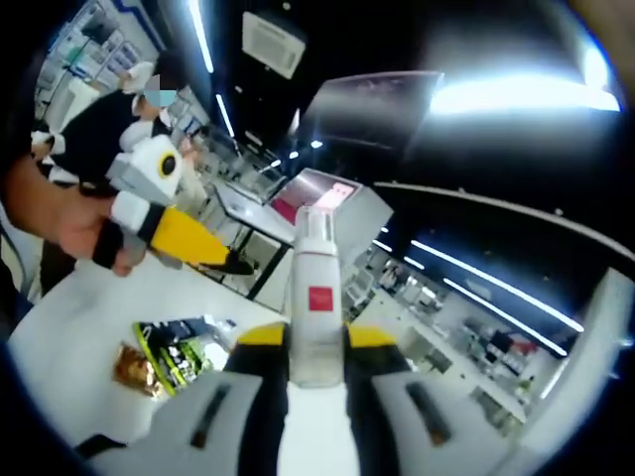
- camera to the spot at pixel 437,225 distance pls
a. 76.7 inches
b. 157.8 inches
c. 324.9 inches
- b
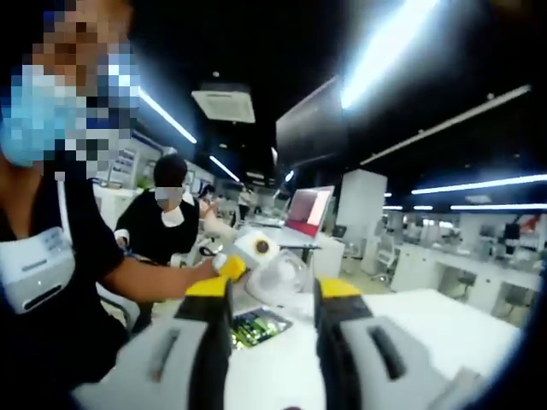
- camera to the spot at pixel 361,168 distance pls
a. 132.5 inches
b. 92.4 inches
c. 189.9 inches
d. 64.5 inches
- c
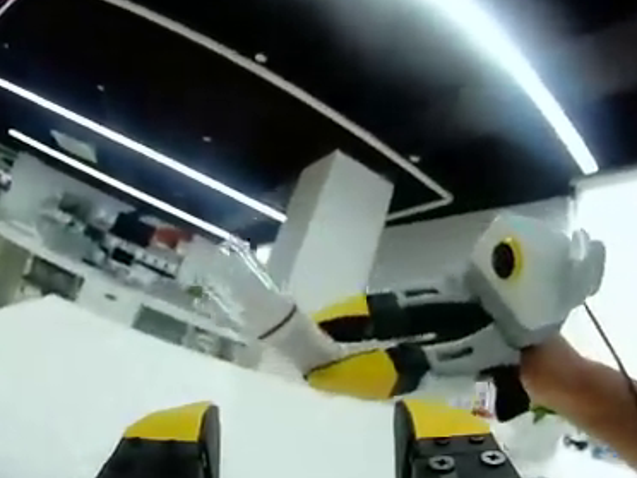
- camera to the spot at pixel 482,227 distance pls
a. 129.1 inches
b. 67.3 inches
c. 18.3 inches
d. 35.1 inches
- a
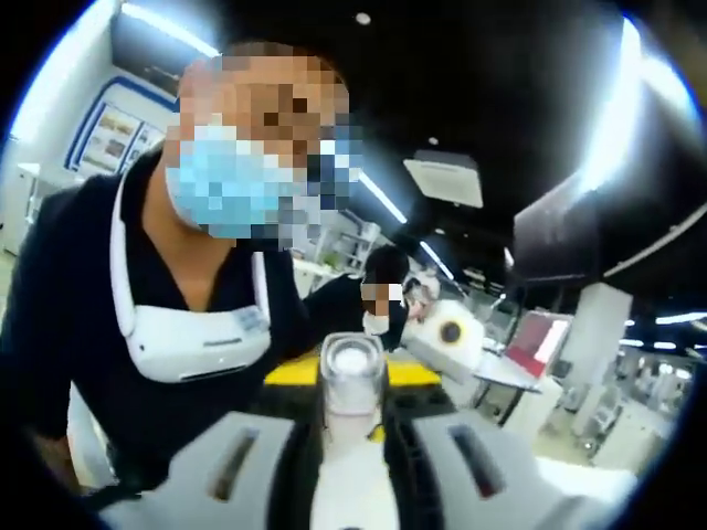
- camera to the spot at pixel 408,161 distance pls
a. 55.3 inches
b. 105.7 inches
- b
